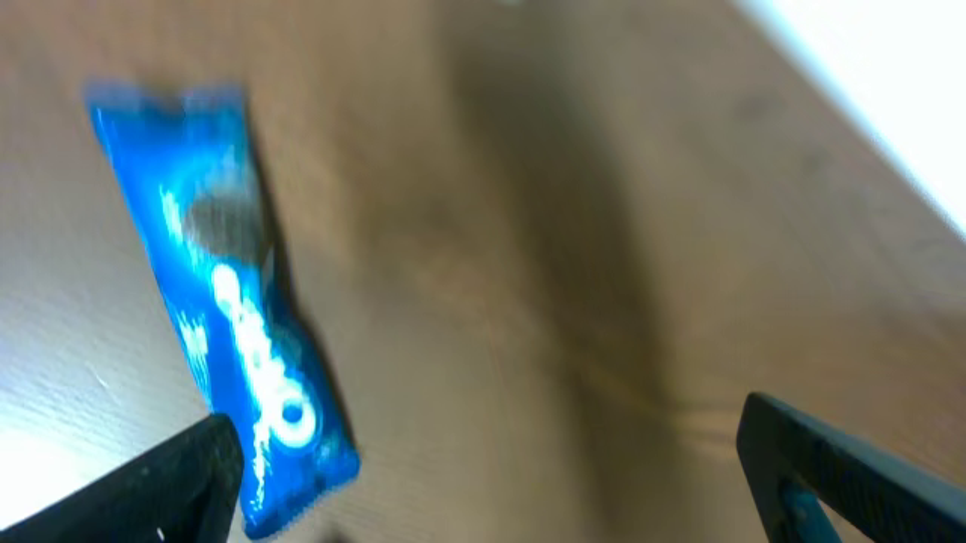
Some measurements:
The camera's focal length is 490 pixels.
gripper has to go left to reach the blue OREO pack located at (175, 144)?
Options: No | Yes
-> Yes
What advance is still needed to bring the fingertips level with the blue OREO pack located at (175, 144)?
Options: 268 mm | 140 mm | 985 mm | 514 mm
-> 140 mm
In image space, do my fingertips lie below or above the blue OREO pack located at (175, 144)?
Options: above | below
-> below
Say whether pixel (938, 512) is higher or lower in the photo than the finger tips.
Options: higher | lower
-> lower
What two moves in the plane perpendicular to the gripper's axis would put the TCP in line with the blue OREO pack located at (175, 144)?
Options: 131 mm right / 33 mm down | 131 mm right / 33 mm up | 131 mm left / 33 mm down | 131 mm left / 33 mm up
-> 131 mm left / 33 mm up
